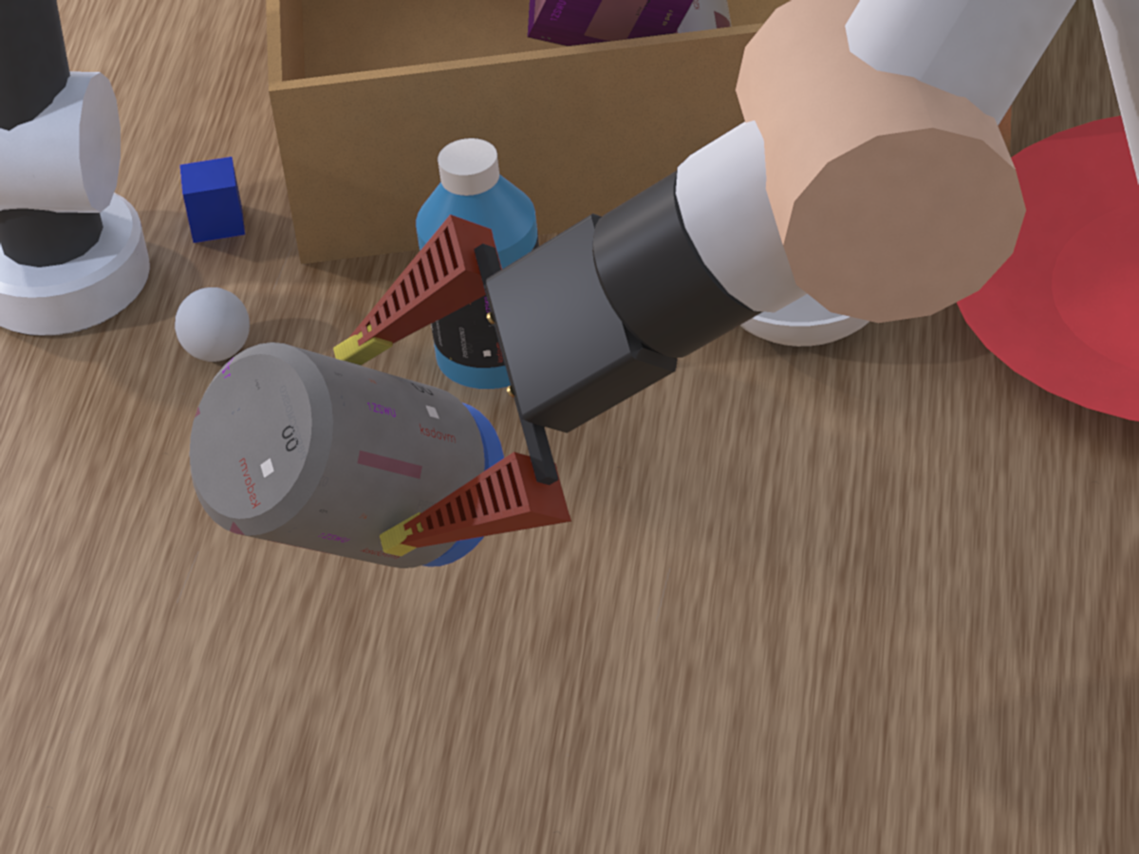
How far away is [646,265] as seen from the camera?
3.825 feet

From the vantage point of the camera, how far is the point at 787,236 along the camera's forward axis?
3.630 ft

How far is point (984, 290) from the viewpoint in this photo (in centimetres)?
160.5

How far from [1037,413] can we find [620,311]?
1.449ft

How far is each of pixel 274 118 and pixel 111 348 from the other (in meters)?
0.156

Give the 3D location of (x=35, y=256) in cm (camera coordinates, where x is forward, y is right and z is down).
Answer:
(165.0, -29.1, -9.3)

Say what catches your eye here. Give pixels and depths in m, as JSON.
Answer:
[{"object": "block", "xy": [212, 199], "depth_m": 1.698}]

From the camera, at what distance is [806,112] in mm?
1111

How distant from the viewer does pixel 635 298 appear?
46.11 inches

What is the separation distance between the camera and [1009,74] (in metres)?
1.111

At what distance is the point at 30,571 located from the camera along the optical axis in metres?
1.532

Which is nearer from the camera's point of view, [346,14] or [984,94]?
[984,94]

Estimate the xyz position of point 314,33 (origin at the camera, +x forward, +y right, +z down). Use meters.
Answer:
(1.852, -0.156, -0.240)

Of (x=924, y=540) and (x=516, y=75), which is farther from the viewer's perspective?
(x=516, y=75)

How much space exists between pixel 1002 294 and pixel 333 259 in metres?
0.373

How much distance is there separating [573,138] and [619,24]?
6.7 cm

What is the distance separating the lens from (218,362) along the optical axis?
1.639 metres

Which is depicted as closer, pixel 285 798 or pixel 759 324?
pixel 285 798
